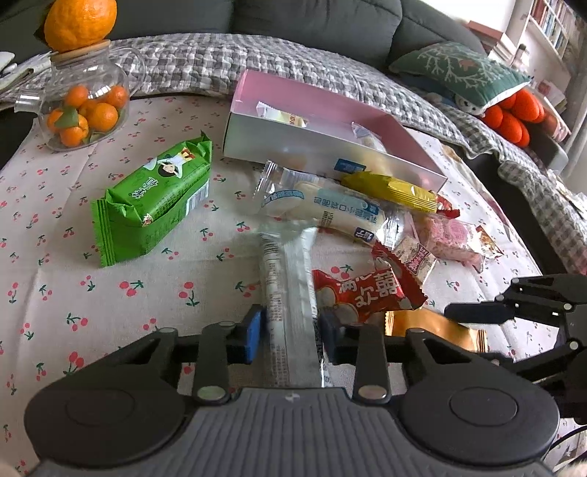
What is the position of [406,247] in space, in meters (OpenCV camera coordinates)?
(0.094, -0.001, 0.205)

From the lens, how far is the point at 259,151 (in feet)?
0.798

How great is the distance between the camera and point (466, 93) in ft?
1.925

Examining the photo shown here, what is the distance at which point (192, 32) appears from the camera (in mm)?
608

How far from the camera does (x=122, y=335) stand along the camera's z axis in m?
0.137

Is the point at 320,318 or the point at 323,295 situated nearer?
the point at 320,318

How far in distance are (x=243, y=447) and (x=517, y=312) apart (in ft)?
0.690

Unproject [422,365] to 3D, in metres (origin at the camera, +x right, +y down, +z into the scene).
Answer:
(0.038, 0.034, 0.067)

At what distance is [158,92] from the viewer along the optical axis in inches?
12.86

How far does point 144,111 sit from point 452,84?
831mm

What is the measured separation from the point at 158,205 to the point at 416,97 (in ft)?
2.114

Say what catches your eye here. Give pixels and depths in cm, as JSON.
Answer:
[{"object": "silver packet", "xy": [290, 305], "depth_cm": 13.9}]

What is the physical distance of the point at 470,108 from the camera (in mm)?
651

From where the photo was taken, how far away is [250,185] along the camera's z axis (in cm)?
25.5

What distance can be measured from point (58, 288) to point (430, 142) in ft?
2.026

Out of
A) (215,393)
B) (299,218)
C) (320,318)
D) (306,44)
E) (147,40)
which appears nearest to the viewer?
(215,393)

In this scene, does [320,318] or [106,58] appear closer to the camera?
[320,318]

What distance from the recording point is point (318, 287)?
18.0 centimetres
